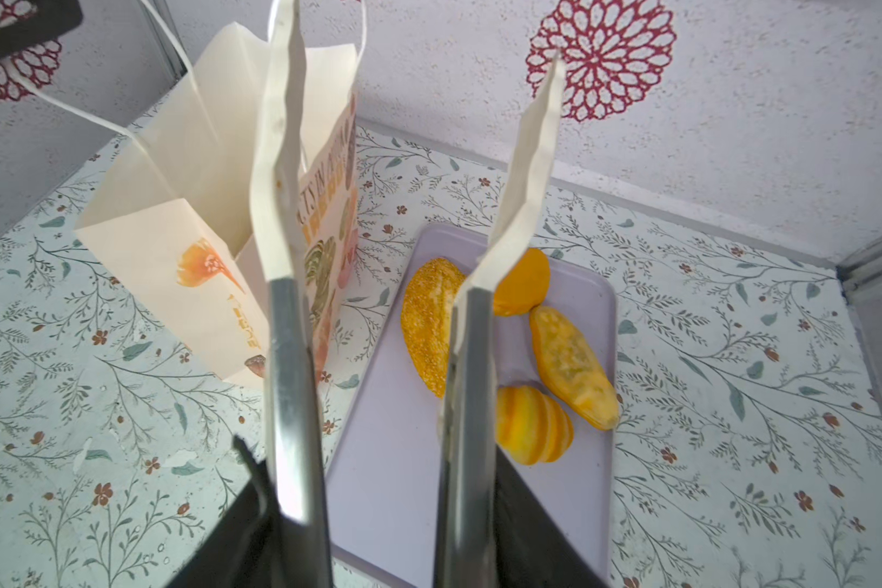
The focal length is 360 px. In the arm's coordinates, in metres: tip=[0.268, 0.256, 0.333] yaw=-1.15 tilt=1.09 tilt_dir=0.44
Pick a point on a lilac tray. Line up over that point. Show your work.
Lilac tray: at (382, 478)
Where the gripper would land: (392, 515)
Gap right in the image ≈ -0.010 m
Gap up in the image ≈ 0.029 m
Image right, in the arm's axes = (cos(yaw), sin(yaw)) = (cos(-1.15), sin(-1.15)) = (0.408, -0.913)
Image up, in the arm's axes = (-sin(yaw), cos(yaw)) = (0.913, 0.408)
Move = gap right × image right + gap up × image up = -0.010 × (0.408, -0.913) + 0.029 × (0.913, 0.408) = (0.022, 0.021) m
Goal = tip + move = (0.268, 0.256) + (0.022, 0.021) = (0.290, 0.277) m
Distance to move = √(0.022² + 0.021²) = 0.030 m
Lined up before the move (within 0.02 m)? 0.030 ≥ 0.02, so no
